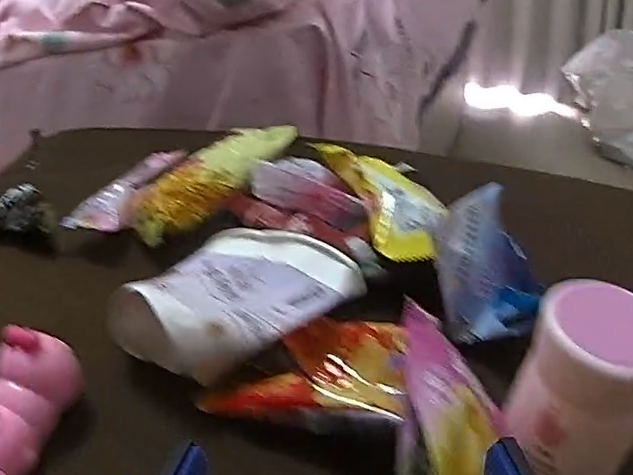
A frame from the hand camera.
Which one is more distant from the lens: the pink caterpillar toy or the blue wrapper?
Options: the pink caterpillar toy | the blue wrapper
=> the blue wrapper
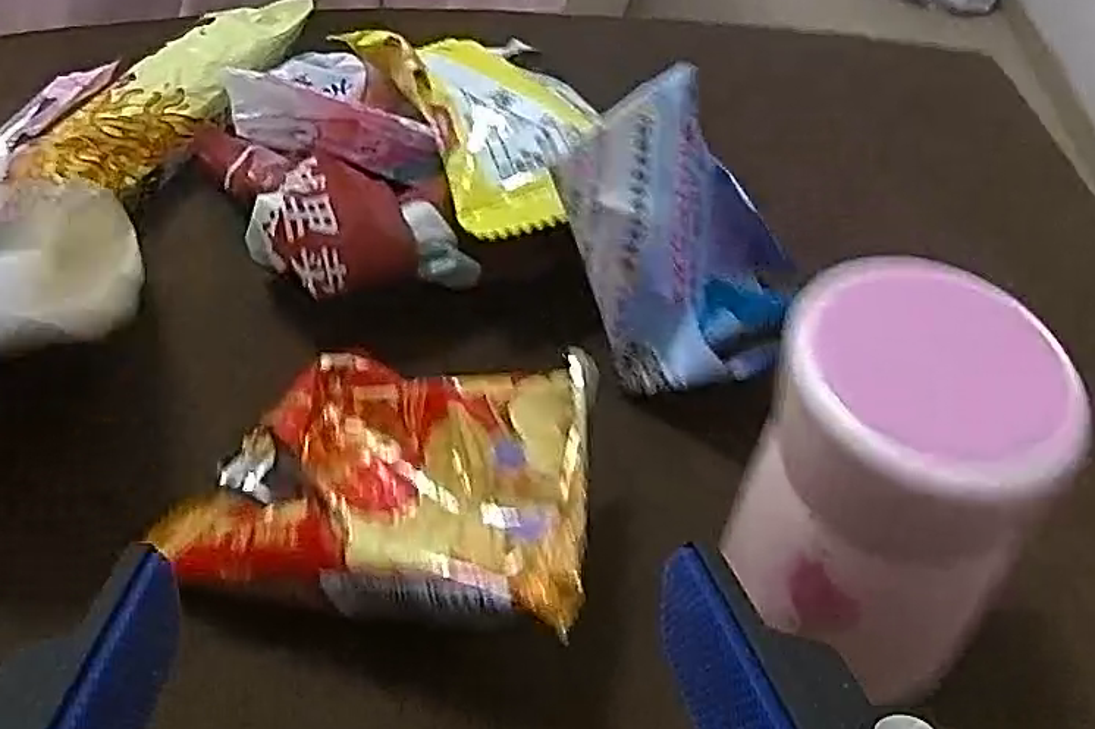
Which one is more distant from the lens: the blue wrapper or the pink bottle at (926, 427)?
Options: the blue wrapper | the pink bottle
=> the blue wrapper
